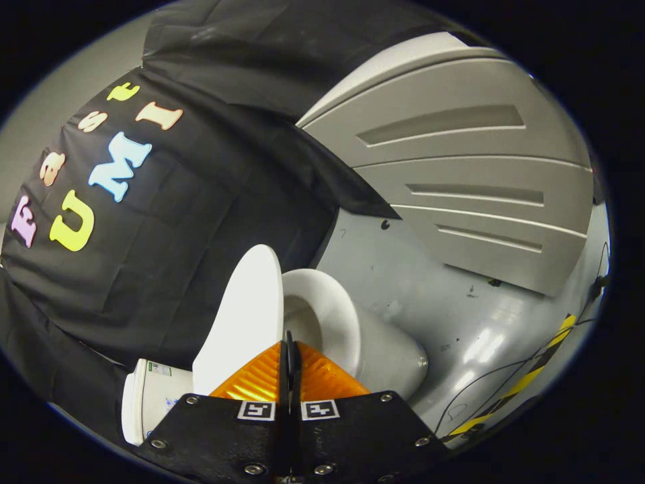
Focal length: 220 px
As the crow flies, the ribbed grey panel at (462, 175) to the grey floor at (462, 316) is 467 mm.
Looking through the camera, point (254, 199) is about 1074 mm away.
Between the ribbed grey panel at (462, 175) and the grey floor at (462, 316), the one that lies farther from the camera is the grey floor.
The vector from point (356, 112) to point (254, 199) has a length of 944 mm.
Out of point (130, 211) and point (356, 112), the one further from the camera is point (130, 211).
From the viewpoint, point (248, 140) is farther than point (417, 117) by approximately 854 mm.
